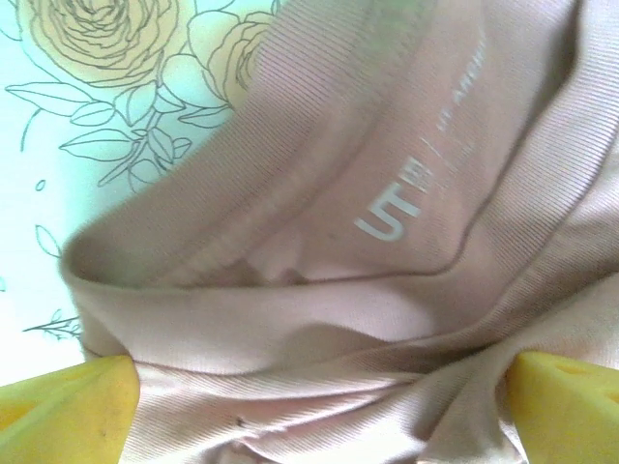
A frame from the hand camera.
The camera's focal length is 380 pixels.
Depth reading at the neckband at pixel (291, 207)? 3.7in
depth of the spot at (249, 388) 3.8in
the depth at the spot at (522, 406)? 3.4in
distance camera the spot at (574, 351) 3.5in
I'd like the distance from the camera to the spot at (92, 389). 3.0in
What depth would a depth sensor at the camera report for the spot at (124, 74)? 3.6in
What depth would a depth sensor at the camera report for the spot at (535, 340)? 3.5in
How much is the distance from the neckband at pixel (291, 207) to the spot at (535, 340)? 2.7in
